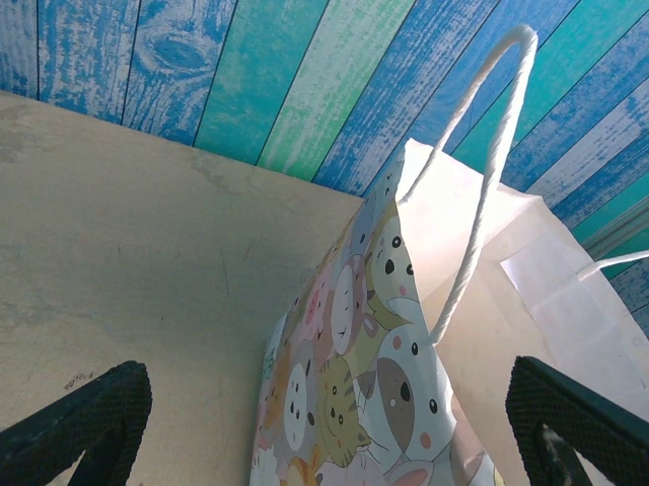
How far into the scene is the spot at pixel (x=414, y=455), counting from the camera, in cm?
Depth: 13.8 centimeters.
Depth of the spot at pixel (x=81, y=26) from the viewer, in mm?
440 millimeters.
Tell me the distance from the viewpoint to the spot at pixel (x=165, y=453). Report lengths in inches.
Close to 12.2 inches.
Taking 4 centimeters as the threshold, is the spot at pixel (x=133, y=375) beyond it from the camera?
Yes
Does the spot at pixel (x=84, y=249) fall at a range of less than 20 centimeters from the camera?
No
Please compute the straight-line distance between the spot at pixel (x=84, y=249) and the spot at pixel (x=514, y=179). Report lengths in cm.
It's about 66.7 centimeters.
